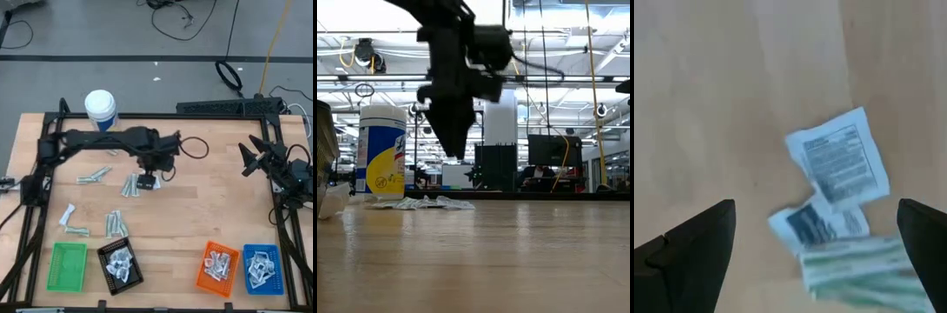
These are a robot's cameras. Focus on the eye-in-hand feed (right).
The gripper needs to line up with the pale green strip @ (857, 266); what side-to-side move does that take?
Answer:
Right by 3.5 cm
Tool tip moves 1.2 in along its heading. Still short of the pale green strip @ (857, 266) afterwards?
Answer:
Yes
